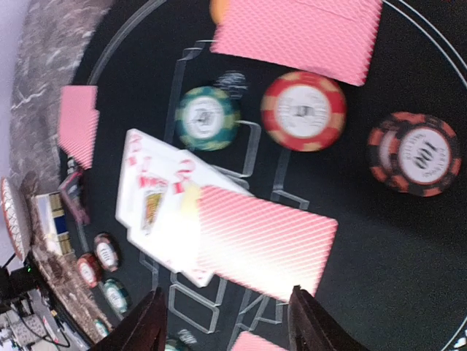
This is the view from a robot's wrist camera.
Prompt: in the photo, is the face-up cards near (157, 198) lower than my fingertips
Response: No.

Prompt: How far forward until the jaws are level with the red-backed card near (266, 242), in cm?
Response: I'd say 5.6 centimeters.

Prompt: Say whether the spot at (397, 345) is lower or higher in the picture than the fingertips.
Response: The spot at (397, 345) is lower in the picture.

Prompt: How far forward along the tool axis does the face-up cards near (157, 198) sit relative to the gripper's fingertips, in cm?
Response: Around 10.3 centimeters forward.

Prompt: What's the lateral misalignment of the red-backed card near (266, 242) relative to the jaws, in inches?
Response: Maybe 0.9 inches right.

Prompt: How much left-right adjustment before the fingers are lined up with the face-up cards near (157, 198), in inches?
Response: Close to 2.2 inches left.

